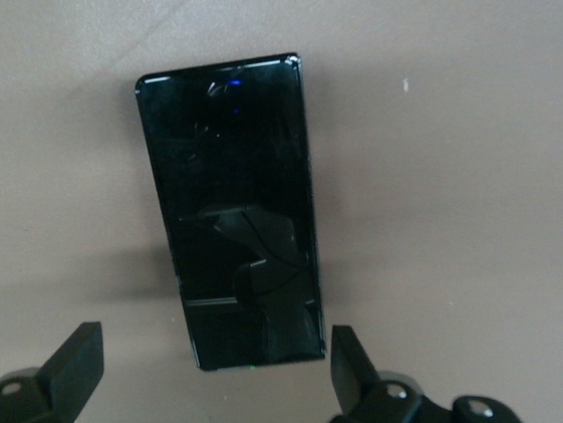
1. The phone @ 229,207 less wide than 5 inches?
A: No
B: Yes
B
2. What's the range from the camera to the phone @ 229,207?
A: 3.4 inches
B: 1.7 inches
C: 0.8 inches
D: 7.0 inches
D
